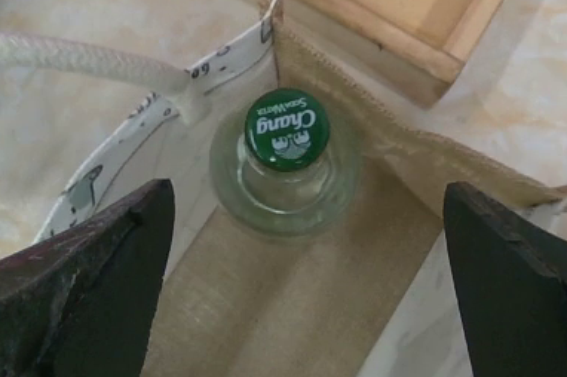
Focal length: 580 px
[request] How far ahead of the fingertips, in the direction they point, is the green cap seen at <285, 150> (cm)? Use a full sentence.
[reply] Counting only the direction the gripper points, the green cap seen at <285, 150> is ahead of the jaw tips by 2.6 cm.
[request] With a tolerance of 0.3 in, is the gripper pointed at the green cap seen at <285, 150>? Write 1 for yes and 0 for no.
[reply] 0
